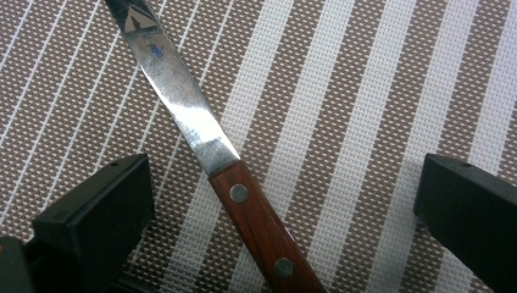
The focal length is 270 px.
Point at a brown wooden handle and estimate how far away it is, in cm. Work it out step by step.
Pixel: (282, 264)
Endpoints: (248, 246), (282, 224)
Size in pixels = √((282 - 248)² + (246 - 224)²) = 40 px
Physical size ≈ 1.3 cm
Distance = focal length · physical size / size in pixels = 270 · 1.3 / 40 = 8.8 cm
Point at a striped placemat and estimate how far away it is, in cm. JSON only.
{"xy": [350, 86], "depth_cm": 9.9}
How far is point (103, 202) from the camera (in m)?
0.06
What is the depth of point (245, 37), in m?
0.10
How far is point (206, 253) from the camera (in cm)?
9.3
